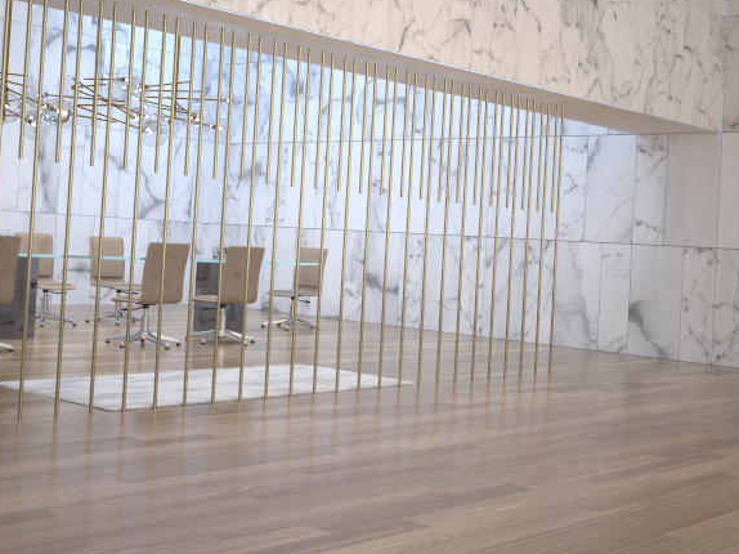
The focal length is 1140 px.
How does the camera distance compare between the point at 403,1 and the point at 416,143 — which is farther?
the point at 416,143

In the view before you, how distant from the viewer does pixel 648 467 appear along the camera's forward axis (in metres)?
6.22

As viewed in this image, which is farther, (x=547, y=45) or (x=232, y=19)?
(x=547, y=45)

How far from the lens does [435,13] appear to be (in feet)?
28.1

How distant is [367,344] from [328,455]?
6453 millimetres

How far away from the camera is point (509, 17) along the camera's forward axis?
929 cm

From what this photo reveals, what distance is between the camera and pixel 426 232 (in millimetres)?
9076

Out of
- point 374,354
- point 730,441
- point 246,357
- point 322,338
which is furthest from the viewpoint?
point 322,338

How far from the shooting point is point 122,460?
18.0ft

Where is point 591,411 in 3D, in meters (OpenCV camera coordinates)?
(1.57, 0.95, 8.24)

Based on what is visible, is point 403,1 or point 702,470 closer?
point 702,470

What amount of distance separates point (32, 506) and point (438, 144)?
1098cm

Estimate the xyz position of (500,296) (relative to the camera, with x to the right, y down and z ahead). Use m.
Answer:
(1.61, 0.24, 14.27)

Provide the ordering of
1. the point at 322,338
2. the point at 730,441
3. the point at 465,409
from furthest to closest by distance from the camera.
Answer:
the point at 322,338, the point at 465,409, the point at 730,441

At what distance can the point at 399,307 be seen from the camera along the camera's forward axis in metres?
15.3

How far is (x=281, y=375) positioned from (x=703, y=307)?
5.59 m

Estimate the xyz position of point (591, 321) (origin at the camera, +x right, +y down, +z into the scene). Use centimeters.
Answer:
(257, 51, 1343)

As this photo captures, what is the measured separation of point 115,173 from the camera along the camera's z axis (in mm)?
16092

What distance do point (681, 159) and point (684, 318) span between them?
176 centimetres

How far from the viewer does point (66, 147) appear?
15445 mm

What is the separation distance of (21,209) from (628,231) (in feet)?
25.6

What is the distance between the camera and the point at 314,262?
1337 cm

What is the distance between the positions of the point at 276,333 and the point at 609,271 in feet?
12.8
